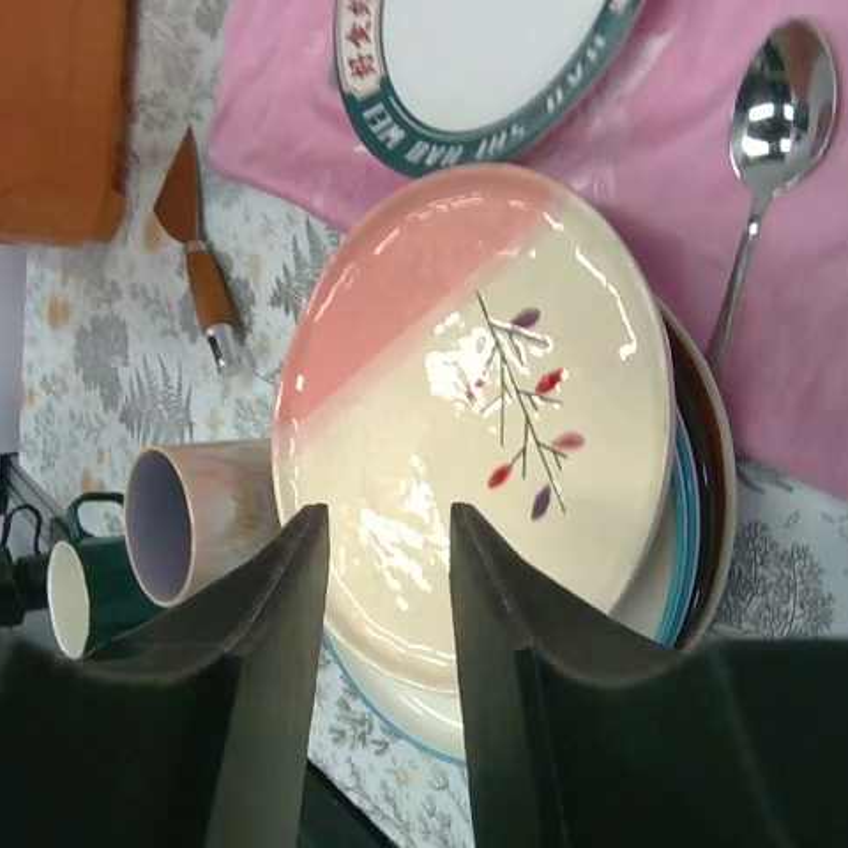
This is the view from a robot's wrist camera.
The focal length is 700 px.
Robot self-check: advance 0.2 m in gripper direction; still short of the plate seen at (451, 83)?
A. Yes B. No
A
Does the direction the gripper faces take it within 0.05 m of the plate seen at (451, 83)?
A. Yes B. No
A
